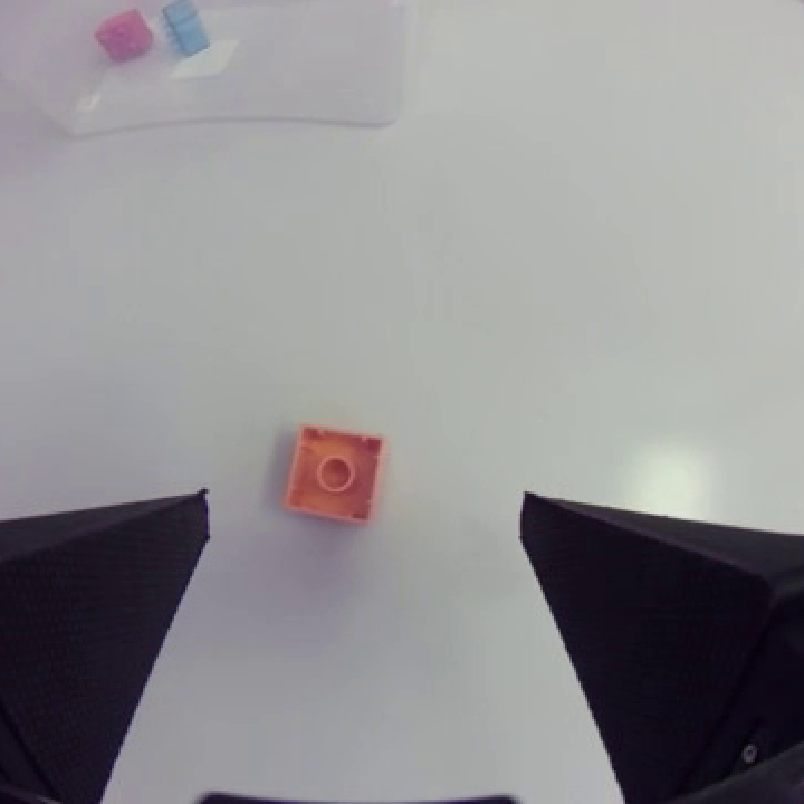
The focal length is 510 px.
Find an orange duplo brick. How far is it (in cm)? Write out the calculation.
Location: (333, 456)
Edges: (326, 518), (340, 432)
Apparent span = sqrt((340 - 326)^2 + (518 - 432)^2) = 87 px
Actual span ≈ 3.2 cm
Distance from the camera = focal length * actual span / apparent span = 510 * 3.2 / 87 = 18.8 cm
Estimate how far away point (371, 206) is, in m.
0.230
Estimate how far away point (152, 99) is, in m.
0.256
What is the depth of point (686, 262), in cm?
20.9
